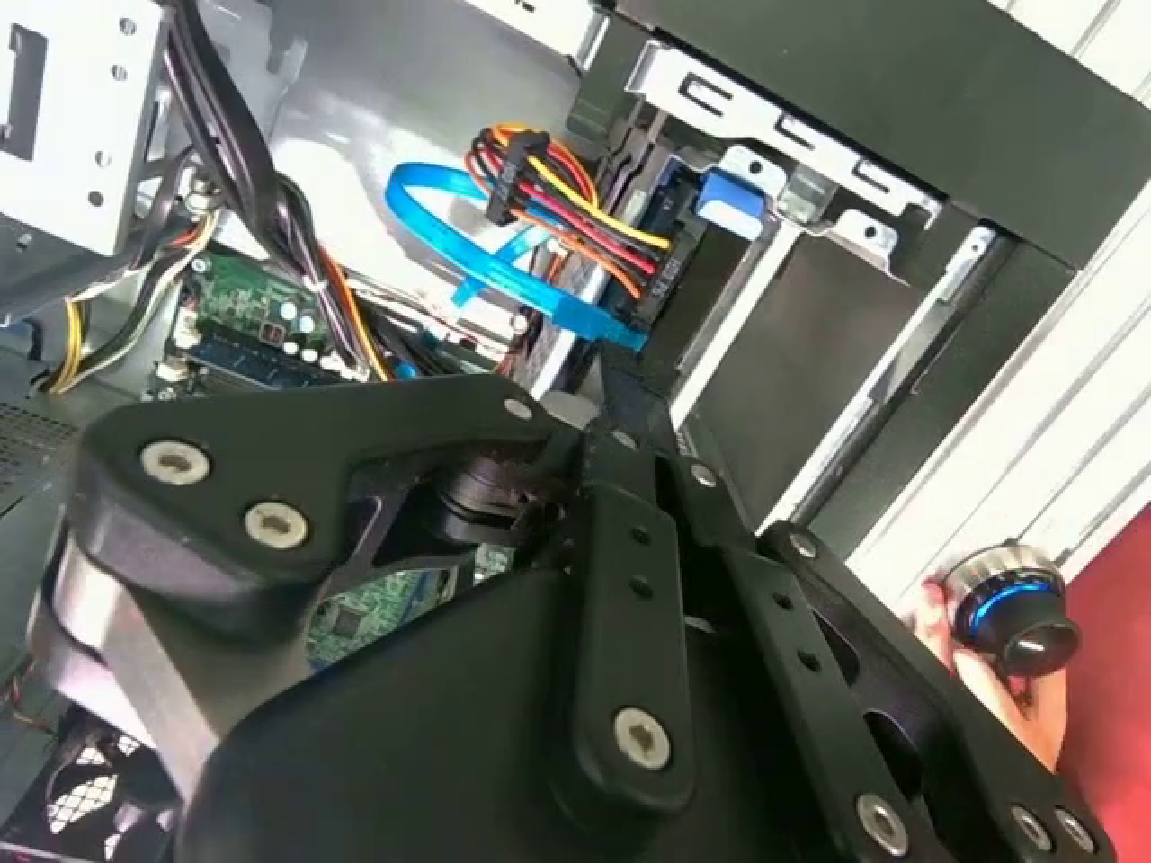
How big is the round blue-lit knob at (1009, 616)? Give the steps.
Physical size ≈ 7.6 cm
Endpoints: (990, 547), (1027, 676)
Size in pixels = √((1027 - 990)² + (676 - 547)²) = 134 px
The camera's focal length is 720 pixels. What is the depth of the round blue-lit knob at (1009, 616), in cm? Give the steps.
Distance = focal length · physical size / size in pixels = 720 · 7.6 / 134 = 40.8 cm
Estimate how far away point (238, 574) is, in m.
0.063
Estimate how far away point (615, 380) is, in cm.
14.2
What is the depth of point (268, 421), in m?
0.081
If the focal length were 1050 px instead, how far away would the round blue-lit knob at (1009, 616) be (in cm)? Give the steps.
Distance = focal length · physical size / size in pixels = 1050 · 7.6 / 134 = 59.6 cm
